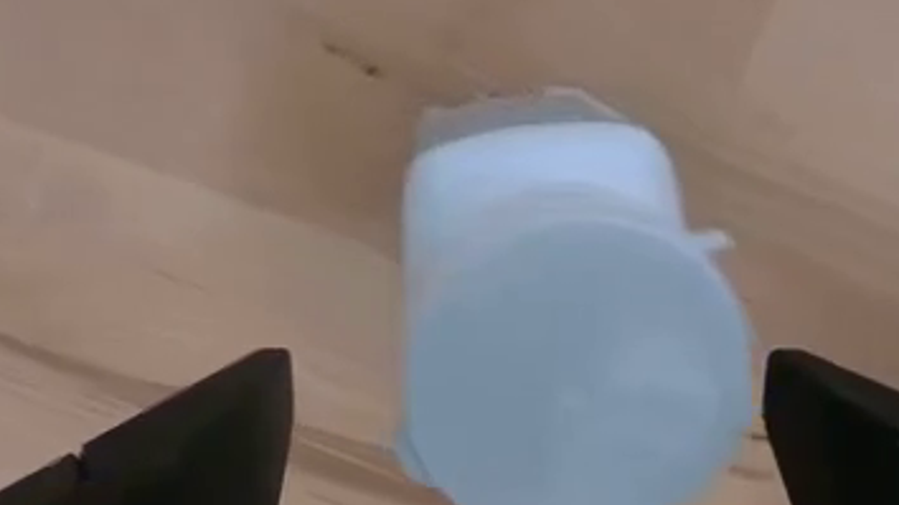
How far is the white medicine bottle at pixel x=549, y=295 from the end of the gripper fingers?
2 centimeters in a straight line.
